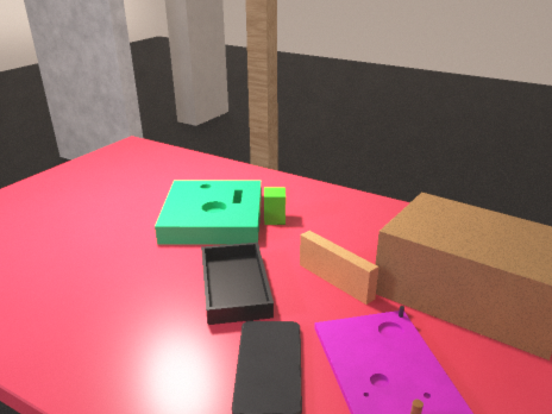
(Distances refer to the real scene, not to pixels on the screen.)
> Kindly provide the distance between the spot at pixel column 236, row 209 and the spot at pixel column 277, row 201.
roughly 0.066 m
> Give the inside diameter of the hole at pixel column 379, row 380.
roughly 0.020 m
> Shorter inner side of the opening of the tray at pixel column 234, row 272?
roughly 0.071 m
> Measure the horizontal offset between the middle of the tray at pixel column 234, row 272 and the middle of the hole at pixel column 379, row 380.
roughly 0.238 m
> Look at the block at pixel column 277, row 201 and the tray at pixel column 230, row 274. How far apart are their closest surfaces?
roughly 0.091 m
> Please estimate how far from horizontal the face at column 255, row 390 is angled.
roughly 0°
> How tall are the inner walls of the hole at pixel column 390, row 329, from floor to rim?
roughly 0.004 m
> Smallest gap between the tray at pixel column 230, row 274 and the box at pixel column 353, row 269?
roughly 0.054 m
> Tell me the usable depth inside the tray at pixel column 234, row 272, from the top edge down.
roughly 0.019 m
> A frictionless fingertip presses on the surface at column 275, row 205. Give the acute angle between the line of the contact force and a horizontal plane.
roughly 0°
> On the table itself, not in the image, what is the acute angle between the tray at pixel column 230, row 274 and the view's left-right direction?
roughly 81°
